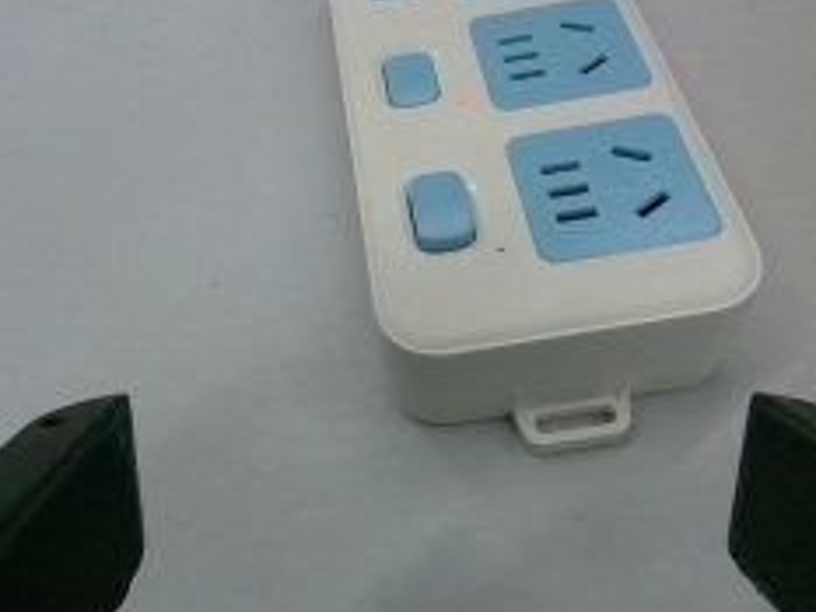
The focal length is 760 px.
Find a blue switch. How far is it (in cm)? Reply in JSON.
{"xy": [443, 215], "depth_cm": 14.6}
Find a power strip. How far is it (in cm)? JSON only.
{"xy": [562, 243], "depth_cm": 14.2}
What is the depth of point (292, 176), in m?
0.20
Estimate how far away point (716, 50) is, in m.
0.21
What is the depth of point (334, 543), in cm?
14.7
